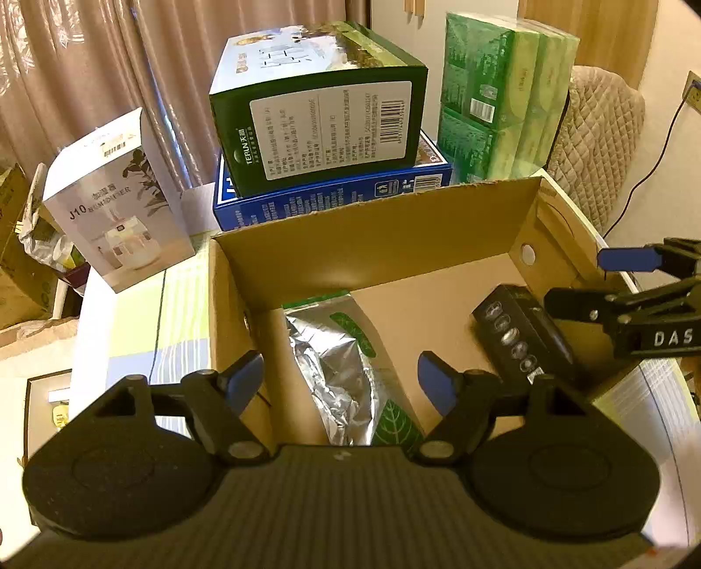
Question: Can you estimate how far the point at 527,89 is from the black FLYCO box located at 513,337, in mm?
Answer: 304 mm.

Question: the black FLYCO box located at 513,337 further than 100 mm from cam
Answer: Yes.

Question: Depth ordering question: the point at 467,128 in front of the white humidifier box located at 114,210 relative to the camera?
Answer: No.

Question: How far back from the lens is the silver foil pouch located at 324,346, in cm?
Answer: 28.4 cm.

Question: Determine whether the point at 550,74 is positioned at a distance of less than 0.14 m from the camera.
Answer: No.

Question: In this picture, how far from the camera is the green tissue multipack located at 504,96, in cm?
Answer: 30.0 cm.

